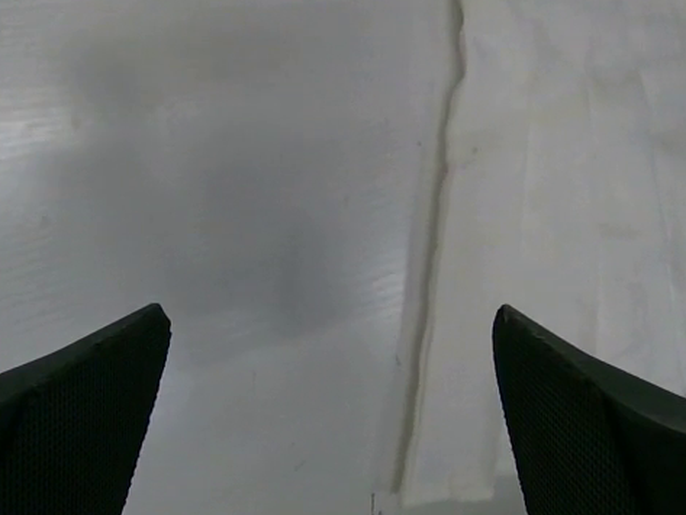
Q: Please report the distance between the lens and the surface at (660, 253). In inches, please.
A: The camera is 15.1 inches from the surface at (660, 253).
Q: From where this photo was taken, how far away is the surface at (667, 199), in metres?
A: Around 0.370 metres.
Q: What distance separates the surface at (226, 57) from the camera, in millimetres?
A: Roughly 257 millimetres.
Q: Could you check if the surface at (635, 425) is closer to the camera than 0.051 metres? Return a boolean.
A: False
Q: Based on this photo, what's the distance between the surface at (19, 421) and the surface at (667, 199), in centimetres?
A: Roughly 39.3 centimetres.
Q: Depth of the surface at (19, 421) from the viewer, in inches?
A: Somewhere near 3.3 inches.
